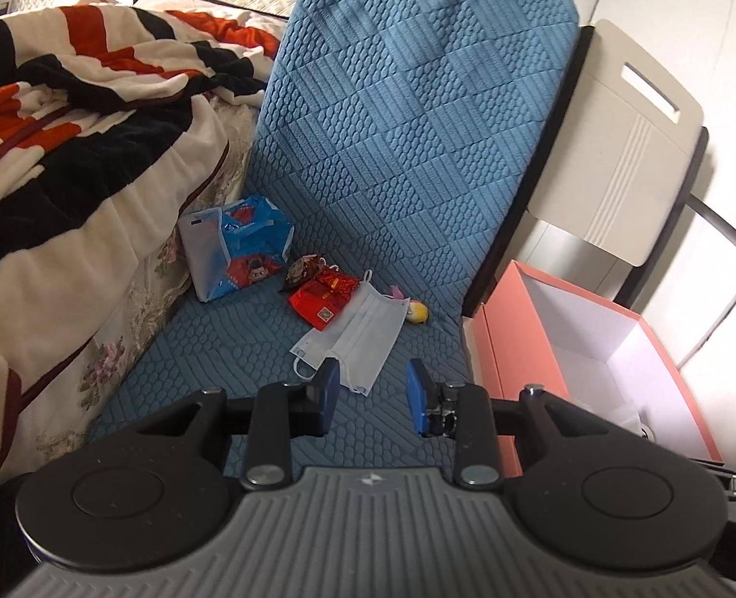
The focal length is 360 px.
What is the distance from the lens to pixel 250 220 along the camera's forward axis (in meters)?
0.451

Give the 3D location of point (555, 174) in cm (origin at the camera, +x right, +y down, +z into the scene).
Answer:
(28.3, -18.7, 48.4)

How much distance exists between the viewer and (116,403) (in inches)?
11.22

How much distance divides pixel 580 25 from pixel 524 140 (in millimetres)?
222

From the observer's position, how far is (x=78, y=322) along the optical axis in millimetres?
213

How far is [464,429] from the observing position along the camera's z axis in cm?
7.8

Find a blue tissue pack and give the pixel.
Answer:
(234, 250)

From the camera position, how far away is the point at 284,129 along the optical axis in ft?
1.470

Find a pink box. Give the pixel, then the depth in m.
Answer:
(508,347), 0.453 m

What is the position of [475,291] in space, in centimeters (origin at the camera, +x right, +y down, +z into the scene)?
(17.4, -1.1, 58.0)

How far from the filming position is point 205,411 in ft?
0.274

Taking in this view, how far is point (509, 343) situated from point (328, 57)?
17.31 inches

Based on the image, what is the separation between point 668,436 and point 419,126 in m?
0.606

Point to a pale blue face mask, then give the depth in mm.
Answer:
(360, 335), 472 mm

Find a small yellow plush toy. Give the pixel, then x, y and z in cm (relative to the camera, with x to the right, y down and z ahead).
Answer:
[417, 312], at (7.0, 1.9, 52.4)

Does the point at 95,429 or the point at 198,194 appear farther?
the point at 198,194

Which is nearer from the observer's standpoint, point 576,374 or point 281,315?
point 281,315

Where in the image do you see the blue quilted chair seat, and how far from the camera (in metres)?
(258, 362), 0.391 metres

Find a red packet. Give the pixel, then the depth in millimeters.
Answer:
(324, 296), 487 millimeters

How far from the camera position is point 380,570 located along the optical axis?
0.041 m

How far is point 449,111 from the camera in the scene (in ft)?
1.415

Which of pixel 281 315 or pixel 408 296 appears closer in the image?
pixel 281 315

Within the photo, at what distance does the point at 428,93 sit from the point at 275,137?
0.211 meters
